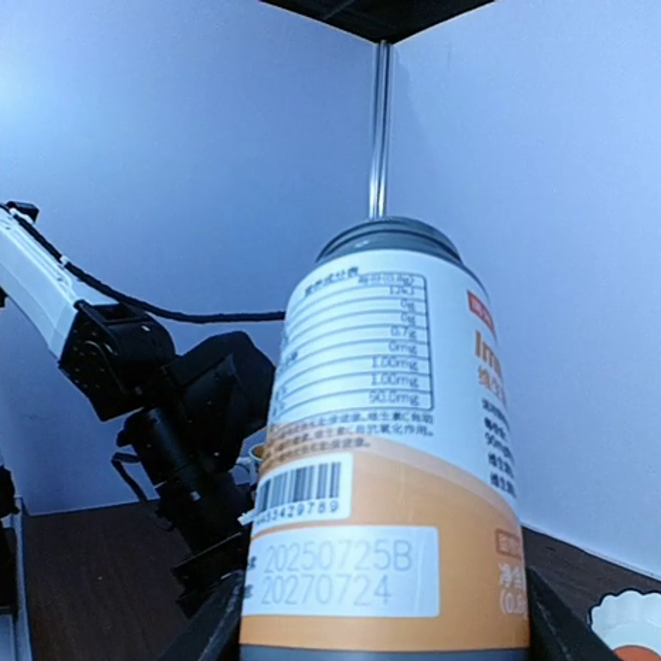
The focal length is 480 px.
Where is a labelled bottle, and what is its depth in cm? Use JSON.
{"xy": [386, 573], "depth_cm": 6.1}
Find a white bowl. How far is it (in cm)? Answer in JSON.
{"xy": [631, 617], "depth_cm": 43.4}
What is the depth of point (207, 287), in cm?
80.9
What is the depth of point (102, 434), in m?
0.72
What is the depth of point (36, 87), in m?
0.55
